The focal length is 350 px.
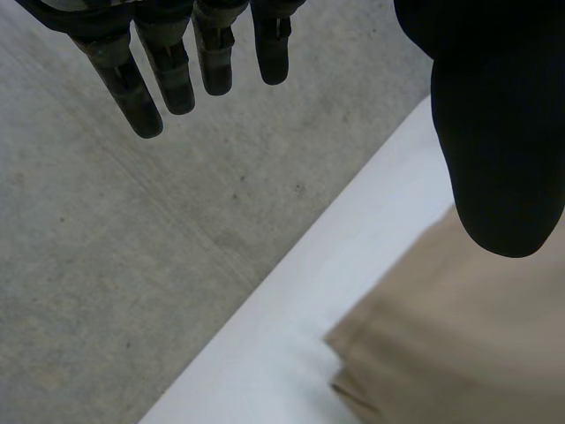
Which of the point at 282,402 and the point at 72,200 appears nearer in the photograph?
the point at 282,402

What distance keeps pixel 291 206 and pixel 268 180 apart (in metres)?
0.070

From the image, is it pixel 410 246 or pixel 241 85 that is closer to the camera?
pixel 410 246

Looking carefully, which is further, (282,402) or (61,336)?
(61,336)

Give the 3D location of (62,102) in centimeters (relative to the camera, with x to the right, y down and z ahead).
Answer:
(-36.4, -18.6, 56.5)

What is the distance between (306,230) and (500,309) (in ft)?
1.602

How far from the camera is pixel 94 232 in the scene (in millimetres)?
564

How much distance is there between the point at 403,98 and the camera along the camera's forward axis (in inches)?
33.51

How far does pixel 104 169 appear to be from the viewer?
0.579m

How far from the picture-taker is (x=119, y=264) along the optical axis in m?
0.574

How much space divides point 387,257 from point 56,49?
2.017 feet

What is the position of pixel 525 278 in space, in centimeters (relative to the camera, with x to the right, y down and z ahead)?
(17.1, 4.5, 24.2)

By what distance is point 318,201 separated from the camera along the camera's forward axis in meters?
0.732

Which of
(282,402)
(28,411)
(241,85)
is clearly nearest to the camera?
(282,402)

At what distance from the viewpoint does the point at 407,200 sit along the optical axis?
1.547 ft

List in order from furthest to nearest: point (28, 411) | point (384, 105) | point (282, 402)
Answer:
point (384, 105), point (28, 411), point (282, 402)

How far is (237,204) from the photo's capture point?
2.174ft

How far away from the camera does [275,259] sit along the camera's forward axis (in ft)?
2.236

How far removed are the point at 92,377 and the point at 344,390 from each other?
0.452m

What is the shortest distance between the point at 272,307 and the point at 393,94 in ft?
1.997

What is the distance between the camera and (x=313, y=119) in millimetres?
747

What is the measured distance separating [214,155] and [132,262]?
23.9 centimetres

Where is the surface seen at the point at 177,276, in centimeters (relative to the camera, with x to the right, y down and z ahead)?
(-18.7, 10.7, 60.7)
